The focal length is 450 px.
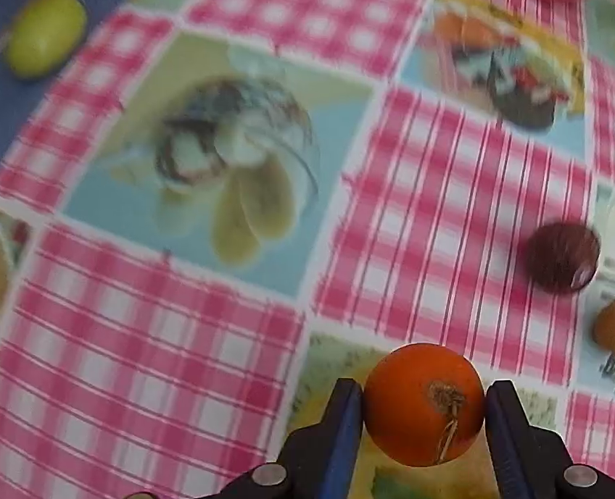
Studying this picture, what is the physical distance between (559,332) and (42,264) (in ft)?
0.765

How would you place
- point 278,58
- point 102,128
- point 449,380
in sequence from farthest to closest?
point 278,58 > point 102,128 > point 449,380

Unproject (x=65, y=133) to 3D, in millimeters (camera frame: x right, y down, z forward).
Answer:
(-121, -56, 191)

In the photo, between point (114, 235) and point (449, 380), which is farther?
point (114, 235)

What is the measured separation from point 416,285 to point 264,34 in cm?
15.3

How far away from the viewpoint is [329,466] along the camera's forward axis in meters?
0.078

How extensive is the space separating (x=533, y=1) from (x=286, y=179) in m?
0.251

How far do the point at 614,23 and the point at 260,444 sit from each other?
411mm

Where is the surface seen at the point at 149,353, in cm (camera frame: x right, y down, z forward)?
(-6.2, 3.8, 16.1)

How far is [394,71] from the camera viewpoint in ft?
0.712

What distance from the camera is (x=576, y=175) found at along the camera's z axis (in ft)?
0.680

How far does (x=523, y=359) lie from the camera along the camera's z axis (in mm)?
172

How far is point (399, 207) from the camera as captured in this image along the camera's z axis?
7.54 inches

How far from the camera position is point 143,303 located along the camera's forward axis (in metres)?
0.167

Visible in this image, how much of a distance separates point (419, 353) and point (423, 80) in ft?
0.522

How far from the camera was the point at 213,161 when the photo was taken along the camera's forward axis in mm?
192

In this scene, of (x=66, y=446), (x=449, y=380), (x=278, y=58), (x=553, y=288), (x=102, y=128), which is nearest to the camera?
(x=449, y=380)

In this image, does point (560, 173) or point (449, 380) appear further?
point (560, 173)

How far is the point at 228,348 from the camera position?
0.164 m

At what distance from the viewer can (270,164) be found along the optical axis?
0.193 meters

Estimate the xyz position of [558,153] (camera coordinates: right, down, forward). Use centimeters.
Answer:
(13.3, -5.5, 21.1)

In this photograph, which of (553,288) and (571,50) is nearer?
(553,288)

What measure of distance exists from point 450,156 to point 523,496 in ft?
0.558
